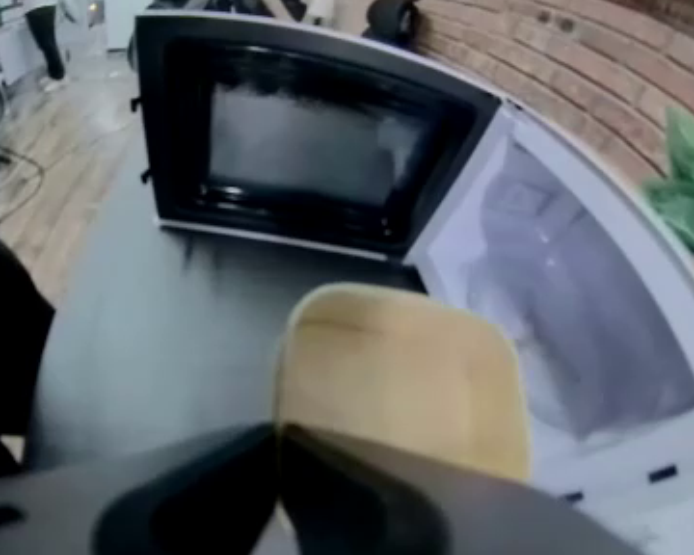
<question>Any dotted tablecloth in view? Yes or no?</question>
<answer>No</answer>
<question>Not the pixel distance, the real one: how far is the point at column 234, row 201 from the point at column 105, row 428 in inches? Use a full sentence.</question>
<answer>The estimated distance from the point at column 105, row 428 to the point at column 234, row 201 is 11.0 inches.</answer>
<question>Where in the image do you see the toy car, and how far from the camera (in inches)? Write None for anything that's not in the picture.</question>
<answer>None</answer>
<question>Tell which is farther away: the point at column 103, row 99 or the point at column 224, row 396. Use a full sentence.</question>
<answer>Comparing the point at column 103, row 99 with the point at column 224, row 396, the object at greater depth is the point at column 103, row 99.</answer>
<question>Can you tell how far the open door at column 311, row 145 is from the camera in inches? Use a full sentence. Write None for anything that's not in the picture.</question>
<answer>From the viewpoint of this photo, the open door at column 311, row 145 is 11.5 inches away.</answer>
